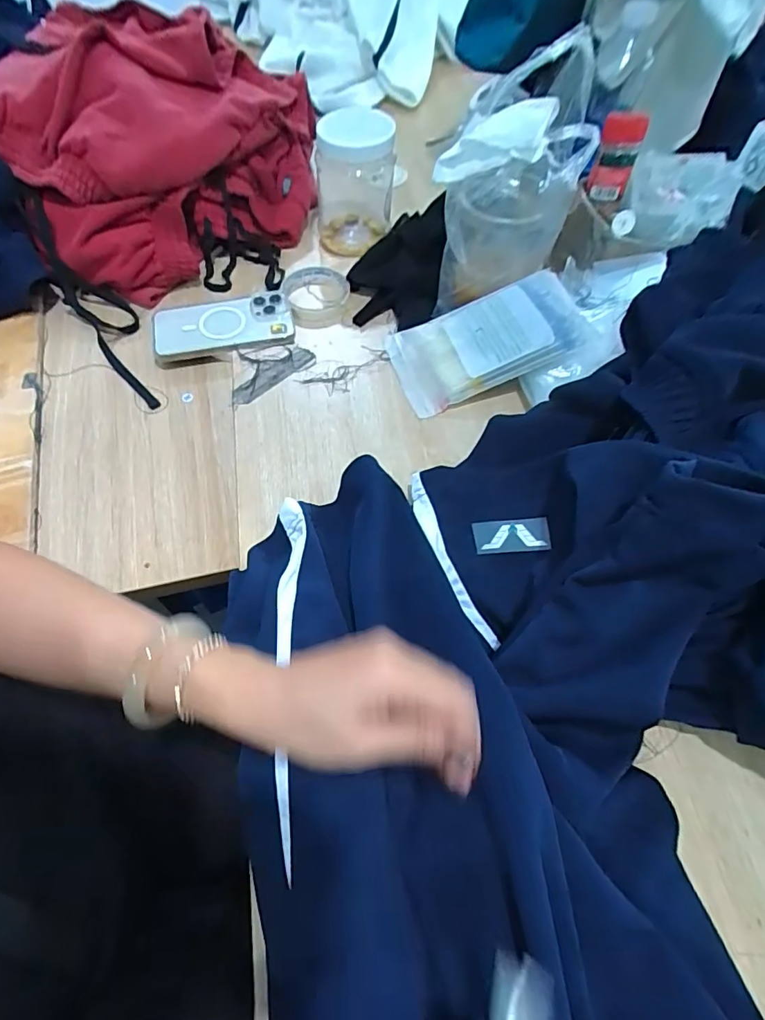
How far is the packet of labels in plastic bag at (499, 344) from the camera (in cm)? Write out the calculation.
Edges: (398, 381), (574, 303)
Real span: about 19.2 cm
Span in pixels = sqrt((574 - 398)^2 + (381 - 303)^2) = 193 px
Focal length: about 480 px
Distance from the camera = focal length * real span / span in pixels = 480 * 19.2 / 193 = 47.8 cm
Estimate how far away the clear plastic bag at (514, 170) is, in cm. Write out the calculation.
Edges: (576, 26), (451, 311)
Real span: about 30.3 cm
Span in pixels = sqrt((576 - 451)^2 + (311 - 26)^2) = 311 px
Distance from the camera = focal length * real span / span in pixels = 480 * 30.3 / 311 = 46.8 cm
